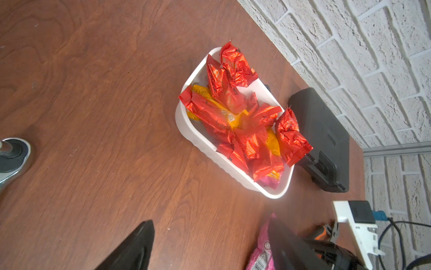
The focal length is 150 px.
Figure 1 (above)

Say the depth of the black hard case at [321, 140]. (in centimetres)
37.4

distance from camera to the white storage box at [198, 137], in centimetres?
20.9

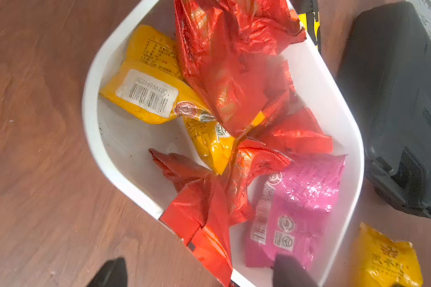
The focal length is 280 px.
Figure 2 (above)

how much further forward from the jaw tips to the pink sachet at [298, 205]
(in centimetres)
11.7

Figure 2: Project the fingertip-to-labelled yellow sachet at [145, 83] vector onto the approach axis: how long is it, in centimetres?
10.3

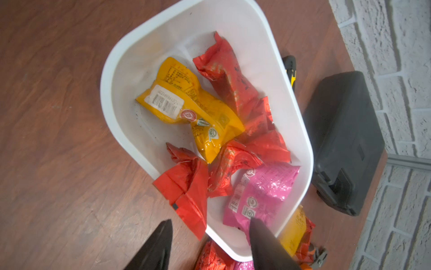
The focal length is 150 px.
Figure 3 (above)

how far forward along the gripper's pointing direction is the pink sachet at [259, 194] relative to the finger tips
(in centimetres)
9.1

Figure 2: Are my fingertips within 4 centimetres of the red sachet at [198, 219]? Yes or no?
No

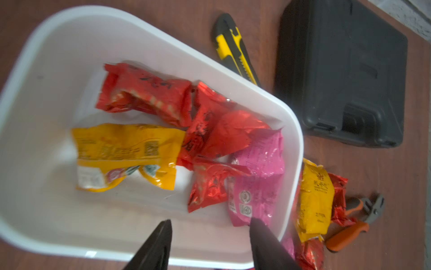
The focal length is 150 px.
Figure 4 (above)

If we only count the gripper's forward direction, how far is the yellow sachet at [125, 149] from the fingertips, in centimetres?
5.1

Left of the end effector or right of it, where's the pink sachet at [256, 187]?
right

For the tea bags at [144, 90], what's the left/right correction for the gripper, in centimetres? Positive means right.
-5.9

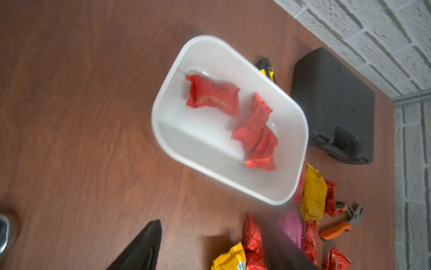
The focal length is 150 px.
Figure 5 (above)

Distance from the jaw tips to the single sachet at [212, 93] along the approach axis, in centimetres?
16.6

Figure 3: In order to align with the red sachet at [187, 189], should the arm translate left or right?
left

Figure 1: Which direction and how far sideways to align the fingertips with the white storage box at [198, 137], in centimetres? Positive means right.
-2.0

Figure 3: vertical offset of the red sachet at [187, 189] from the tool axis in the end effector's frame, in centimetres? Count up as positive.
+0.7

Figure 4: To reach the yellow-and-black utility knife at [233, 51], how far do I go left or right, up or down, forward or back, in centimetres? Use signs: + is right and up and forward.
[+2.7, +9.4, +16.5]

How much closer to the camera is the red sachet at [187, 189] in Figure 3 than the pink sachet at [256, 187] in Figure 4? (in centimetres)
6.1

